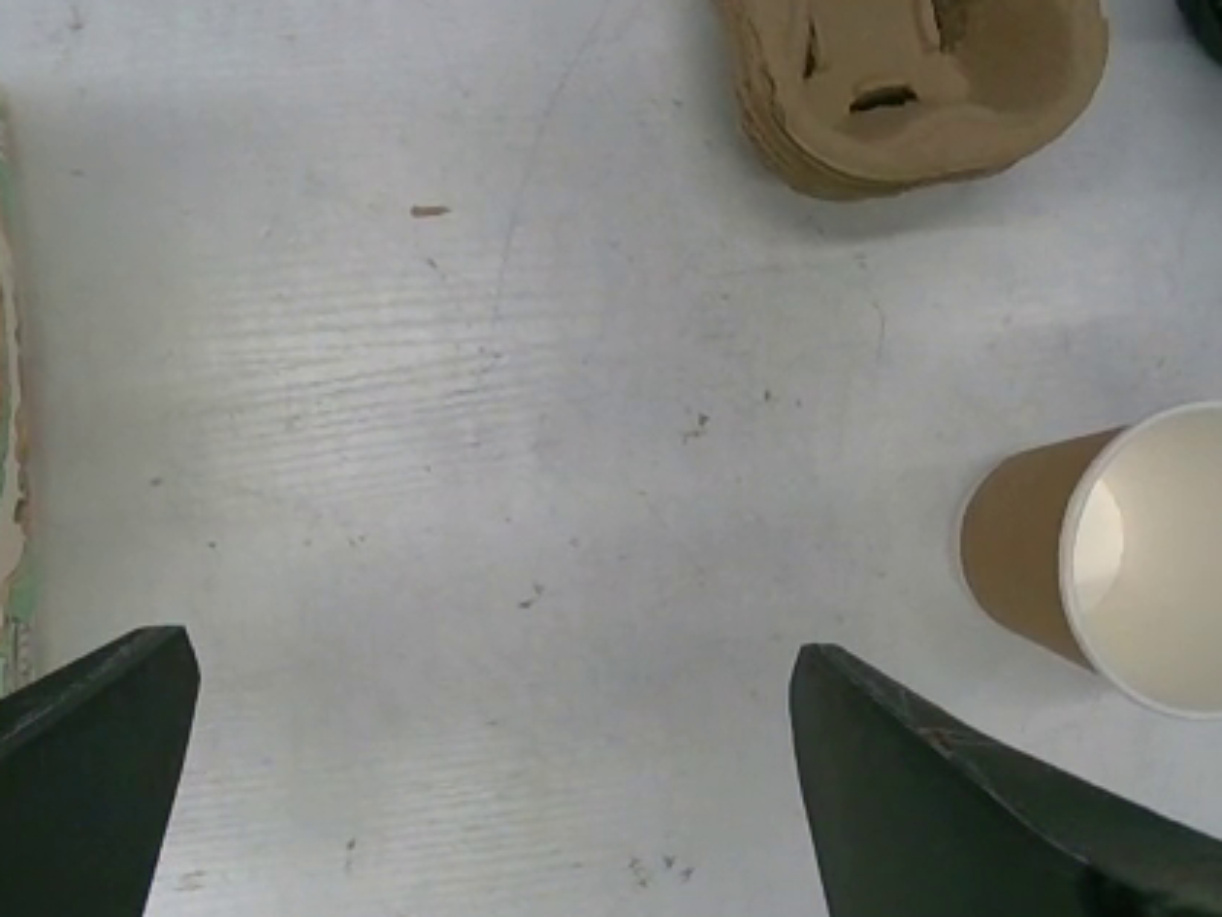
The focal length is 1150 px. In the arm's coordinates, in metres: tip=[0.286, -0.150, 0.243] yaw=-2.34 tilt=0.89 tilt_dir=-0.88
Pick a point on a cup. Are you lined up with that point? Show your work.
Cup: at (1176, 548)
Spot straight below the gripper: (431, 579)
Error right in the picture ≈ 0.253 m
Error up in the picture ≈ 0.010 m
Picture right, in the arm's axes = (cos(yaw), sin(yaw)) = (cos(-2.34), sin(-2.34)) = (-0.696, -0.718)
Picture up, in the arm's axes = (-sin(yaw), cos(yaw)) = (0.718, -0.696)
Move = error right × picture right + error up × picture up = 0.253 × (-0.696, -0.718) + 0.010 × (0.718, -0.696) = (-0.169, -0.189) m
Goal = tip + move = (0.286, -0.150) + (-0.169, -0.189) = (0.117, -0.339) m
Distance to move = √((-0.169)² + (-0.189)²) = 0.254 m
Lined up (within 0.02 m)? 0.254 ≥ 0.02, so no
